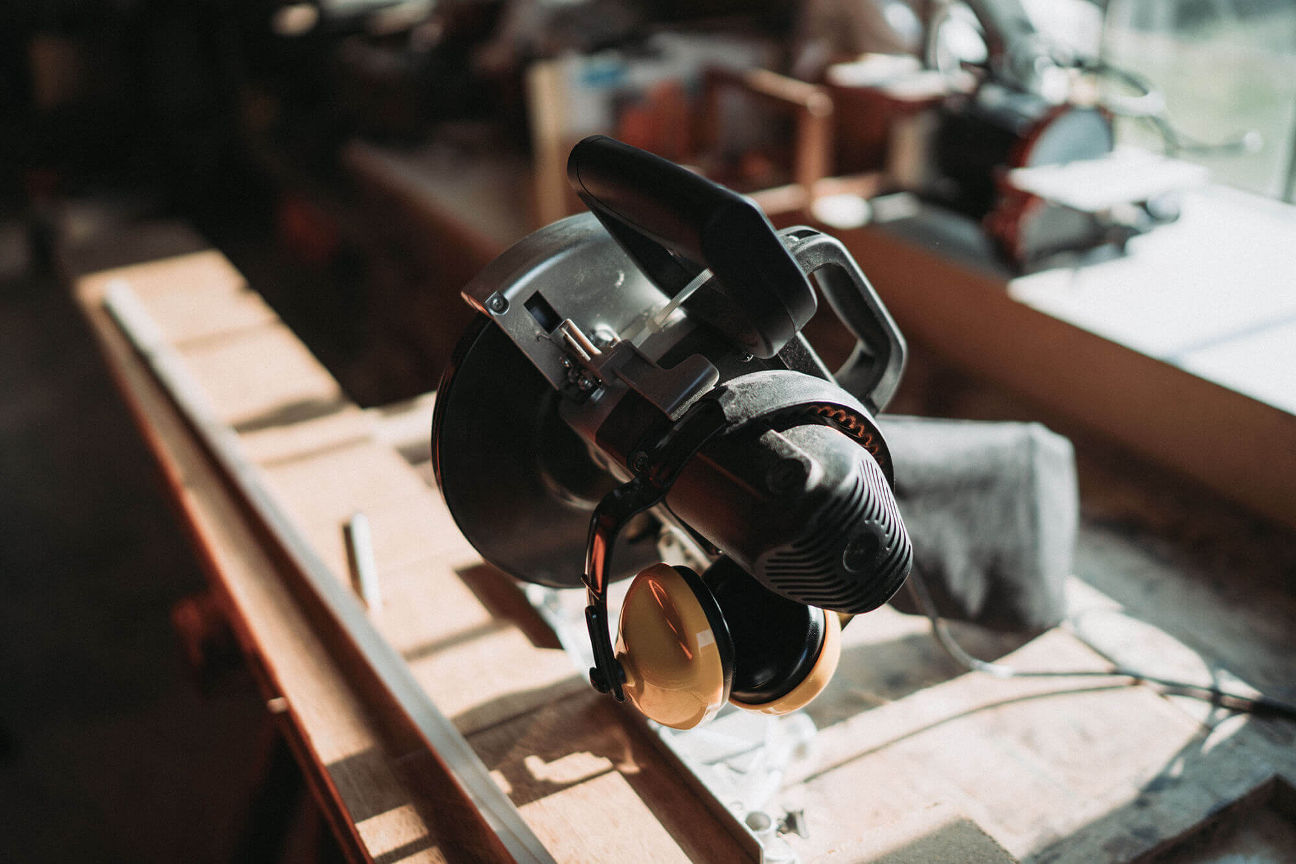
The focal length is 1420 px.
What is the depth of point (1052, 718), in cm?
102.6
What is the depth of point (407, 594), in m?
1.12
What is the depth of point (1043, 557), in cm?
113.8
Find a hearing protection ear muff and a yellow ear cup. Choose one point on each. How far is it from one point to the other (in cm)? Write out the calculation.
Hearing protection ear muff: at (719, 645), depth: about 76.6 cm
Yellow ear cup: at (672, 648), depth: about 76.6 cm
Offset in the image plane: about 2.5 cm
Depth offset = 76.6 - 76.6 = 0.0 cm
Straight-line distance = sqrt(offset in the image plane^2 + depth offset^2) = sqrt(2.5^2 + 0.0^2) = 2.5 cm
